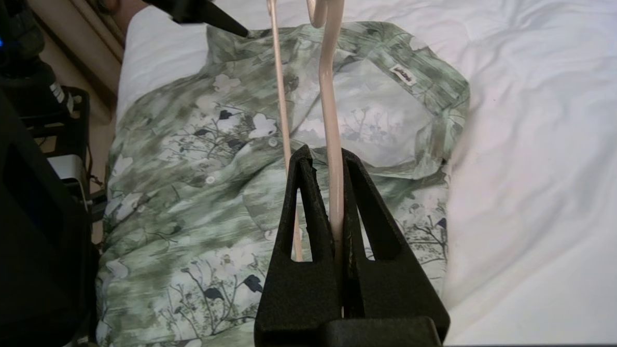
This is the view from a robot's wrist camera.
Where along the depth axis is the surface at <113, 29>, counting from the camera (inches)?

52.1 inches

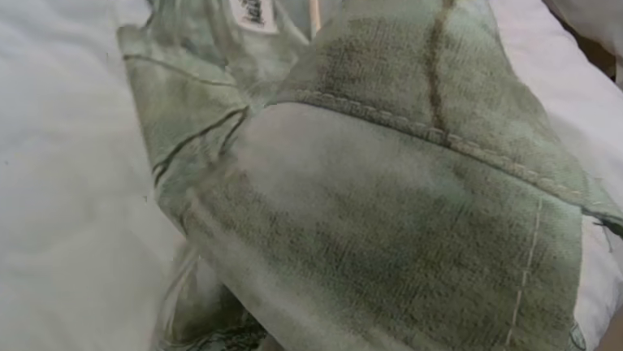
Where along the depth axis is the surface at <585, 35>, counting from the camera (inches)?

41.4 inches

